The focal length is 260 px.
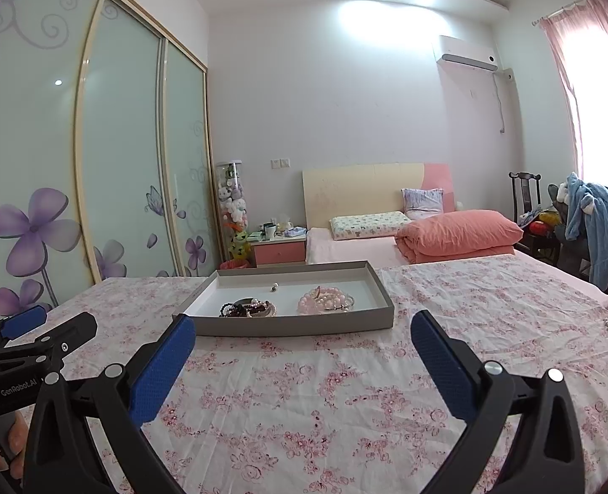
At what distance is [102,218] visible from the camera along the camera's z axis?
971 mm

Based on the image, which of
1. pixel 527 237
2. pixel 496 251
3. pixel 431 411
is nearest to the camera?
pixel 431 411

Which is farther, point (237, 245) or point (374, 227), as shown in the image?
point (237, 245)

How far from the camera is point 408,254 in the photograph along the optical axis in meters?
1.45

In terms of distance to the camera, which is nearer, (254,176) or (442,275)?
(442,275)

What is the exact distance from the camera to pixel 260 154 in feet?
7.60

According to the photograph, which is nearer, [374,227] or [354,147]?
[374,227]

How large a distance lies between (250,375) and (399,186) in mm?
2319

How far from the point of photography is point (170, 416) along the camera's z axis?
19.5 centimetres

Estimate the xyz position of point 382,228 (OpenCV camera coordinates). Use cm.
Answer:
(59.9, -13.8, 191.3)

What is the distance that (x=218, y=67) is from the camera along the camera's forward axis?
6.861 ft

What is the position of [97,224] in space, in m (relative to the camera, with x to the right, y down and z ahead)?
(-0.975, -0.100, 0.939)

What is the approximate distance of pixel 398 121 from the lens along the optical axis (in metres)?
2.19

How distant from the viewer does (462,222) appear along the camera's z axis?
1.21m

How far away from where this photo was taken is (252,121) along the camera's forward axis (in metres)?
2.24

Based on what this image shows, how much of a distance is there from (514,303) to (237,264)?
2.11m

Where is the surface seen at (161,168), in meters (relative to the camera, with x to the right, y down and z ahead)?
(-0.962, -0.522, 1.503)

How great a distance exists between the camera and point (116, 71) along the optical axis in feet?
2.97

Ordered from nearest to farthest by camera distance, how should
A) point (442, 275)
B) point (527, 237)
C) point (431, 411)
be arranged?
point (431, 411) → point (442, 275) → point (527, 237)

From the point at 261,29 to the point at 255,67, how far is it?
495mm

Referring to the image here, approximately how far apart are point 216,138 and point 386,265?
196.9 cm

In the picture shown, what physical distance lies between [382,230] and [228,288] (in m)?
1.60

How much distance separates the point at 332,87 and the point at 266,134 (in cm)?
79.7
